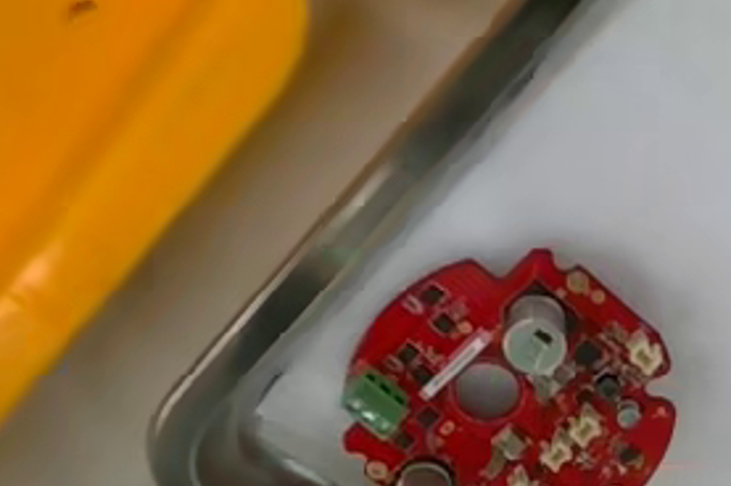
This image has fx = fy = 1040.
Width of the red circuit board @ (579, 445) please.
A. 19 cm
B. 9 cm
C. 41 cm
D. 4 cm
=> B
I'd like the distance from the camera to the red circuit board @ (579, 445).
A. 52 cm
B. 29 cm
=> B
